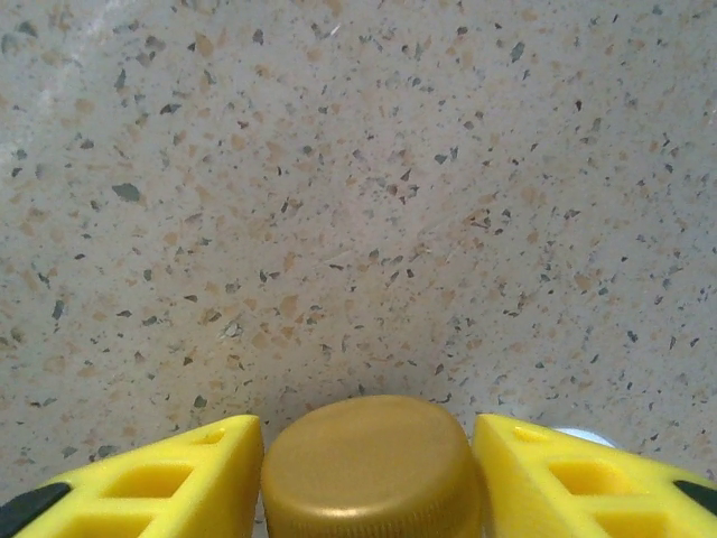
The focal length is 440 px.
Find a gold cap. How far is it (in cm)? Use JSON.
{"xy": [364, 476], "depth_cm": 7.0}
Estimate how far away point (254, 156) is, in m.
0.091
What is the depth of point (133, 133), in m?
0.085
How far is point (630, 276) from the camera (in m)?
0.117
